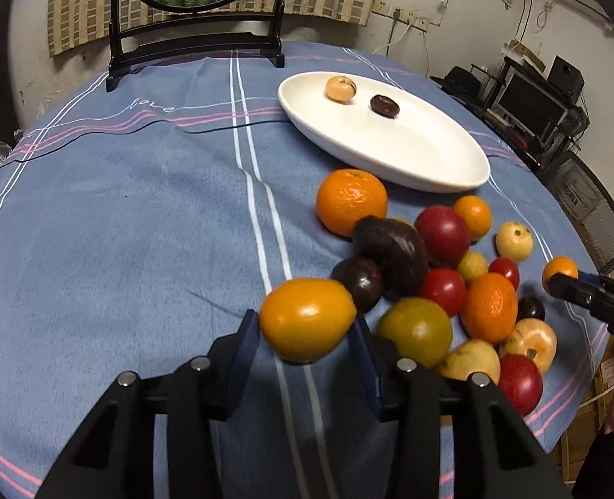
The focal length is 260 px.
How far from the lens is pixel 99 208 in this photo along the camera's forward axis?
143 mm

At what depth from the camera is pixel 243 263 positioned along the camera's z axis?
14.2 cm

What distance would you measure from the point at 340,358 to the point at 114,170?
0.722 ft

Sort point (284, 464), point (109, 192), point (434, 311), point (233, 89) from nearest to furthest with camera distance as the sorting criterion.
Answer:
point (284, 464) → point (434, 311) → point (109, 192) → point (233, 89)

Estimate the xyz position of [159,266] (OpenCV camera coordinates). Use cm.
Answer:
(-8.4, 1.0, 12.9)

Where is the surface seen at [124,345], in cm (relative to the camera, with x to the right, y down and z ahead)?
(-9.2, 4.8, 9.8)

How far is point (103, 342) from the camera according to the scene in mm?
96

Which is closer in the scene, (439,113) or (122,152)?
(122,152)

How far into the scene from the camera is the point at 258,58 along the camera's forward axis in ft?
1.43

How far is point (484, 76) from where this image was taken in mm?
938

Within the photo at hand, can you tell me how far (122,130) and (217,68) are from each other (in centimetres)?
24.8

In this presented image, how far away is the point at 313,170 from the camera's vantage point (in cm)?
20.4

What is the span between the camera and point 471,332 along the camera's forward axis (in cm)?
12.6

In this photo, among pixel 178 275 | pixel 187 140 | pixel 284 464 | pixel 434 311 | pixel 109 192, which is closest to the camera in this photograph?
pixel 284 464

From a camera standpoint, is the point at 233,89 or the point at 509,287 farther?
the point at 233,89

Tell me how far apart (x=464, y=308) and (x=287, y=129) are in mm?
219

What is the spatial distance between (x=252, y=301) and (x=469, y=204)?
6.94 inches

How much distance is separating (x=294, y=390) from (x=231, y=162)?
166 mm

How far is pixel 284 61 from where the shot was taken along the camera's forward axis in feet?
1.33

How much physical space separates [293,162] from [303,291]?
0.14 metres

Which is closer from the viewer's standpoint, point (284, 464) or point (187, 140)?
point (284, 464)

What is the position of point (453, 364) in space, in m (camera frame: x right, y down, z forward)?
(0.065, 0.051, 0.092)

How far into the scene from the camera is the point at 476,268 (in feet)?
0.48
